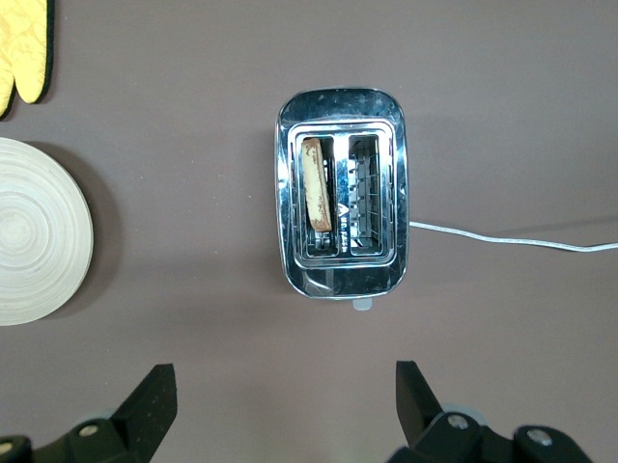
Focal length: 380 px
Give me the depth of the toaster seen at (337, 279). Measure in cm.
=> 44.9 cm
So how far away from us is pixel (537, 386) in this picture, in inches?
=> 25.3 in
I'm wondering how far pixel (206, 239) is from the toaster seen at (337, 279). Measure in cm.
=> 27.5 cm
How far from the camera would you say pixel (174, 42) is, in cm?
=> 58.9 cm
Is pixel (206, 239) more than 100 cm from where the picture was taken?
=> no
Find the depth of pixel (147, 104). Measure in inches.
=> 23.7 in
